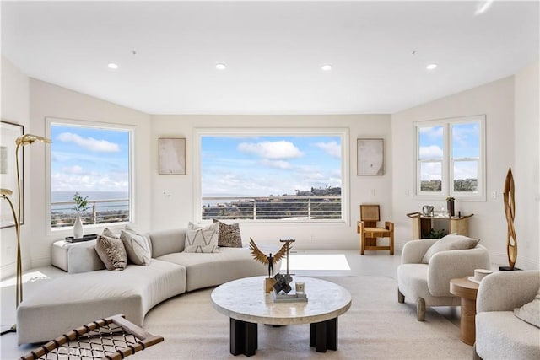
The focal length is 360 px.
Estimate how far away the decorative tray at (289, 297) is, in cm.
281.4
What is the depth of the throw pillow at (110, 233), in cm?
391.4
